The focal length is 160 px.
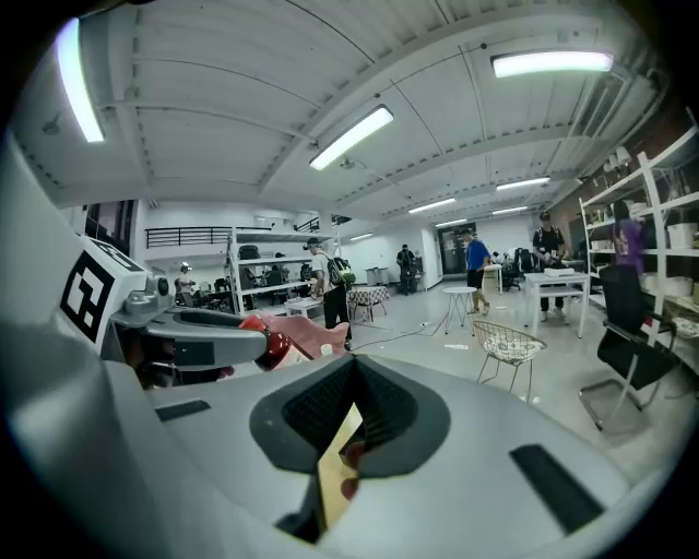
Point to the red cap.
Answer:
[252, 322]

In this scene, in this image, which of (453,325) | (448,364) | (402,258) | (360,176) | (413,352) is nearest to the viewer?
(448,364)

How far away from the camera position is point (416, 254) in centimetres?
527.6

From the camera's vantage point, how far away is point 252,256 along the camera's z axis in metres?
2.31

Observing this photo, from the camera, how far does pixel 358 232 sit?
554.1 cm

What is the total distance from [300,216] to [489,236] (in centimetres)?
764.2

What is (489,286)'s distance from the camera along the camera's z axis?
4.52m

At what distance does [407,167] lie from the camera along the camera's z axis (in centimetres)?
275.0

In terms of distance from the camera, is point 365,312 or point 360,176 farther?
point 365,312

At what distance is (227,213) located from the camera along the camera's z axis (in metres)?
6.41

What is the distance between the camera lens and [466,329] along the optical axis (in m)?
2.25

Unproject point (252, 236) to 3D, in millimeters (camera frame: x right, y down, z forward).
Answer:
(-1598, -620, 2357)

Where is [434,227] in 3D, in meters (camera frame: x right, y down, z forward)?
(2.857, -1.690, 5.400)

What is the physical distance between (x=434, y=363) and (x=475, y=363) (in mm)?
470

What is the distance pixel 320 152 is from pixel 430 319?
3269mm

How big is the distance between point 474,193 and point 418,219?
1.89m

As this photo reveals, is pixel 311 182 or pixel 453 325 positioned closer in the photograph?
pixel 453 325

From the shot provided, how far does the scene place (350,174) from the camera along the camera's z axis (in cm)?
287.6
